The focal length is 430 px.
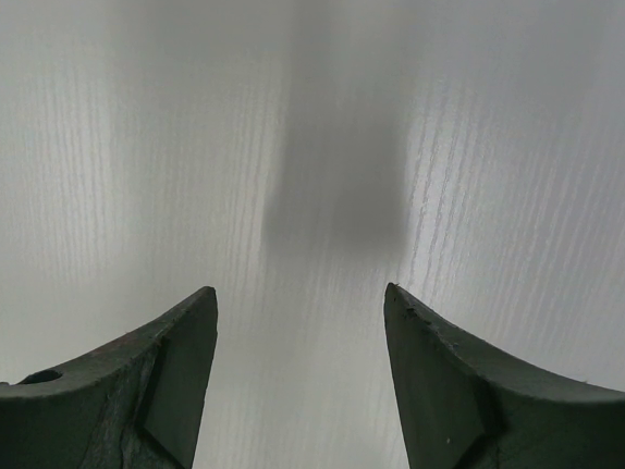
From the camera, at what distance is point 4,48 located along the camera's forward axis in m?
0.17

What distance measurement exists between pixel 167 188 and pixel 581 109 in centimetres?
17.2

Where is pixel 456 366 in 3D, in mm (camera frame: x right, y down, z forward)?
(28, 25, 82)

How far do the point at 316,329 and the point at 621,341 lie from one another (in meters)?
0.14

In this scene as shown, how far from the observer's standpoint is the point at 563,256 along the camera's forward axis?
18.2 cm

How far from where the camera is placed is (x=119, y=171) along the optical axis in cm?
18.6

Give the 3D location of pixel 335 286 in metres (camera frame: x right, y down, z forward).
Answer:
(0.011, 0.024, 0.195)

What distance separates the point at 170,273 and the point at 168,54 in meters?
0.10

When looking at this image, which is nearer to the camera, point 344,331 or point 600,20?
point 600,20

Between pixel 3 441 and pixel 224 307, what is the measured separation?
0.16m

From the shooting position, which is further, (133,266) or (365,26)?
(133,266)

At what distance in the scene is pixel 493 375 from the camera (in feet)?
0.25

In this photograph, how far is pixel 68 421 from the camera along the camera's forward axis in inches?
2.15

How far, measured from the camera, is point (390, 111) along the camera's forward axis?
170 millimetres

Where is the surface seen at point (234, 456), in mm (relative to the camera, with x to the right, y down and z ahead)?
(-43, 122, 231)

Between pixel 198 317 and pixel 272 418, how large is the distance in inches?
4.90

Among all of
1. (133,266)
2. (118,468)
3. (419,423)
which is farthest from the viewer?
(133,266)

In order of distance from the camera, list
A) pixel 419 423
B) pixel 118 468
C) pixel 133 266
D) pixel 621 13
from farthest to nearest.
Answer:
pixel 133 266 → pixel 621 13 → pixel 419 423 → pixel 118 468

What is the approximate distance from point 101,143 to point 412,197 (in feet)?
0.44

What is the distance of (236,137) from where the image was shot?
0.18m

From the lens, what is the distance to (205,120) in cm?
17.6

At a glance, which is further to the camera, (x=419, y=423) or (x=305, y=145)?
(x=305, y=145)

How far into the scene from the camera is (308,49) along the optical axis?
165 millimetres
